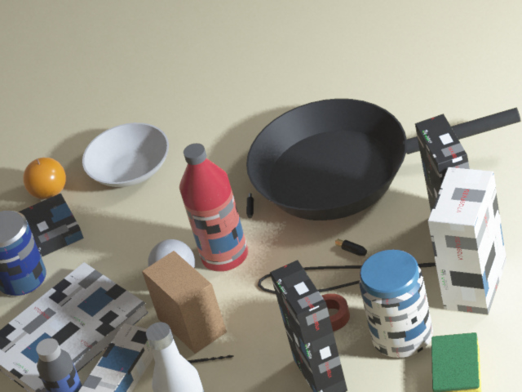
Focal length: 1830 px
For this image, determine the depth of the pan at (338,156). Roughly is fine. Write numbers in words.
nine feet

is the camera less than 18 feet away from the bowl at (126,154)
Yes or no?
yes

Which would the camera see as farther away: the point at (312,68) or the box at (184,301)?
the point at (312,68)

In the actual world, the pan at (338,156) is how far from the point at (51,47)? Roughly is fine. Write numbers in words.
two feet

